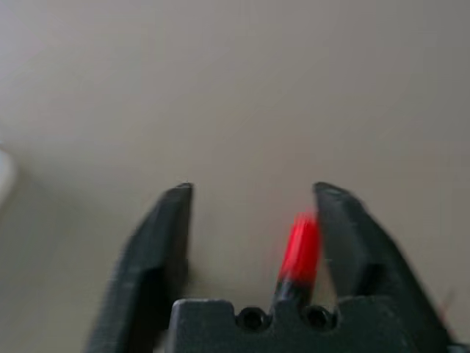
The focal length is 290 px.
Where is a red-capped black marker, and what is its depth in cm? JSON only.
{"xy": [297, 273], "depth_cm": 14.4}
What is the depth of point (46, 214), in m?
0.170
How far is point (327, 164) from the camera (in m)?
0.172
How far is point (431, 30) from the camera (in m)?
0.199
